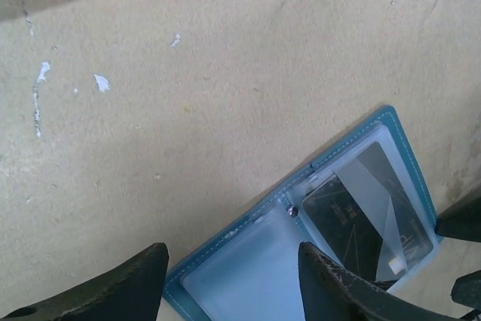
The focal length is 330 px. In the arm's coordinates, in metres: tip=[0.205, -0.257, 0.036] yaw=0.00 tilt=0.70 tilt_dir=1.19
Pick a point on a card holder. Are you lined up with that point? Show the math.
Card holder: at (359, 202)
Spot straight below the gripper: (220, 235)
Error right in the picture ≈ 0.078 m
Error up in the picture ≈ 0.014 m
Picture right, in the arm's axes = (cos(yaw), sin(yaw)) = (cos(0.00), sin(0.00)) = (1.000, 0.000)
Picture up, in the arm's axes = (-sin(yaw), cos(yaw)) = (0.000, 1.000)
Move = error right * picture right + error up * picture up = 0.078 * (1.000, 0.000) + 0.014 * (0.000, 1.000) = (0.078, 0.014) m
Goal = tip + move = (0.205, -0.257) + (0.078, 0.014) = (0.283, -0.243) m
Distance to move = sqrt(0.078^2 + 0.014^2) = 0.079 m
Lined up (within 0.02 m)? 0.079 >= 0.02, so no
